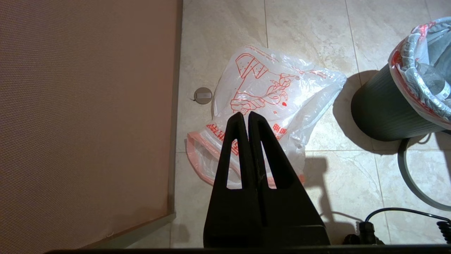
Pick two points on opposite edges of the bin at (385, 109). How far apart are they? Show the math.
Real size ~ 18.7 cm
Opposite edges: (363, 84), (409, 137)
Size in pixels = sqrt((409 - 363)**2 + (137 - 84)**2) = 70 px
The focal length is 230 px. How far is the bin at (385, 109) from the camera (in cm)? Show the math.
Distance = focal length * real size / size in pixels = 230 * 18.7 / 70 = 61.4 cm
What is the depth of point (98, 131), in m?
0.317
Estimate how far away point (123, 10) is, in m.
0.385
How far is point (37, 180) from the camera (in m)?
0.223
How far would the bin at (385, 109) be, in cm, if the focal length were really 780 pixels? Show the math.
Distance = focal length * real size / size in pixels = 780 * 18.7 / 70 = 208.4 cm
